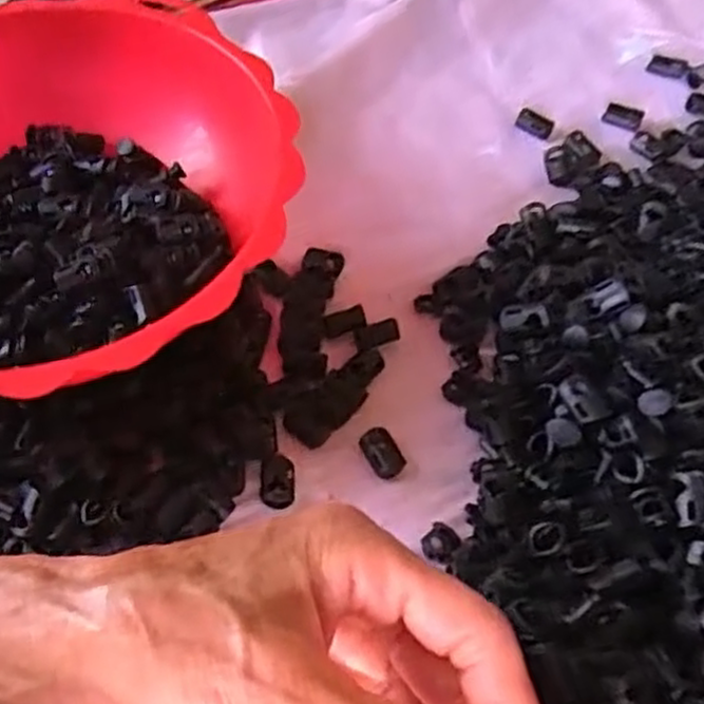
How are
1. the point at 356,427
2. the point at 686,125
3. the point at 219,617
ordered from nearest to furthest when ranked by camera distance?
the point at 219,617 → the point at 356,427 → the point at 686,125

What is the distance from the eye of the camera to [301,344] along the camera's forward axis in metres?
0.361

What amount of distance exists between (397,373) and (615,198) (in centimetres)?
15.4

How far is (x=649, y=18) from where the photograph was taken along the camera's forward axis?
535 mm

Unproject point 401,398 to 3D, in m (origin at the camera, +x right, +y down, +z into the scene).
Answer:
(0.018, 0.020, 0.354)

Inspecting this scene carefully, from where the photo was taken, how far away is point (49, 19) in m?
0.390

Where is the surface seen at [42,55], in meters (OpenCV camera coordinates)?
(-0.173, -0.167, 0.400)

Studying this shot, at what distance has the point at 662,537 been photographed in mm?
299

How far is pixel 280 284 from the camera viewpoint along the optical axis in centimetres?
37.7

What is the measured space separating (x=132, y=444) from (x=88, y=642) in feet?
0.459

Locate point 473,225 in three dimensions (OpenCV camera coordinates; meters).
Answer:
(0.058, -0.067, 0.424)

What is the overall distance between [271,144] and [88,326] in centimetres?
12.2

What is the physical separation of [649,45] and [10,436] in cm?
45.0

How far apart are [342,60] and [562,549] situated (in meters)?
0.309

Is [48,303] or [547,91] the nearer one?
[48,303]

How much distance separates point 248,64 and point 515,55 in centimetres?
20.3

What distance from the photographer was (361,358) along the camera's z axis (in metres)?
0.354

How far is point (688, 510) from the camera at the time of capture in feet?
0.978

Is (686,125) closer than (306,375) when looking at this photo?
No

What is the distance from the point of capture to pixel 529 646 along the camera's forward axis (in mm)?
276

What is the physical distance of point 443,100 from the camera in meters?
0.479

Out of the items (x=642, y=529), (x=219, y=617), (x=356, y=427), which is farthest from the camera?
(x=356, y=427)
